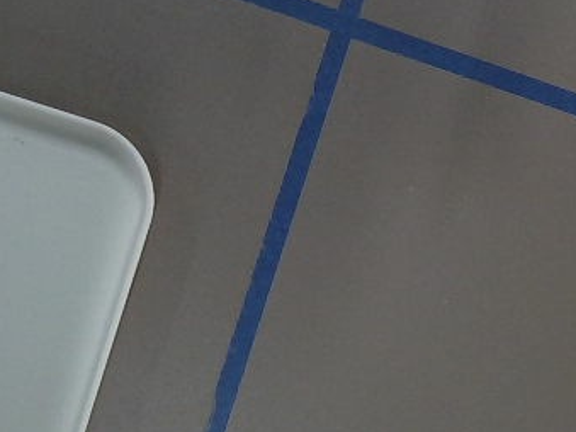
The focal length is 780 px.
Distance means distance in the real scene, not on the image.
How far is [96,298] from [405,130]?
0.16 metres

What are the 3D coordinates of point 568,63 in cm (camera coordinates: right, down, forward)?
(13.3, -7.2, 37.5)

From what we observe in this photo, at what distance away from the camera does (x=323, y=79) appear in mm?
364

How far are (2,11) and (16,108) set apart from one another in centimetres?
4.4

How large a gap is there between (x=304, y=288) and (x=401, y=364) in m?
0.06

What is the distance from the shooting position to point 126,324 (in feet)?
1.17

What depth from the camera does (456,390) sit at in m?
0.37

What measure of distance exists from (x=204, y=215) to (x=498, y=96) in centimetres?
14.9

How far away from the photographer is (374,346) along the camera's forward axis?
36.9 centimetres

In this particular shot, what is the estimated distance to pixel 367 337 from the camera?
1.209 ft

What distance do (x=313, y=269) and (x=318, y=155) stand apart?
0.174ft

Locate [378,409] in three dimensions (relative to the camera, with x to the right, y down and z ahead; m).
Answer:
(0.043, 0.091, 0.370)

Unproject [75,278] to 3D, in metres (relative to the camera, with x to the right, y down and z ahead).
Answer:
(-0.095, 0.028, 0.351)

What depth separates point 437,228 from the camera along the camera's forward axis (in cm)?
37.1

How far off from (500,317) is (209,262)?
0.462 feet

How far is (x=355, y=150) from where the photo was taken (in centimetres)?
36.6

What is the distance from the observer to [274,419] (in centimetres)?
36.5

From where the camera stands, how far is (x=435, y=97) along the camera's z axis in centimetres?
36.9
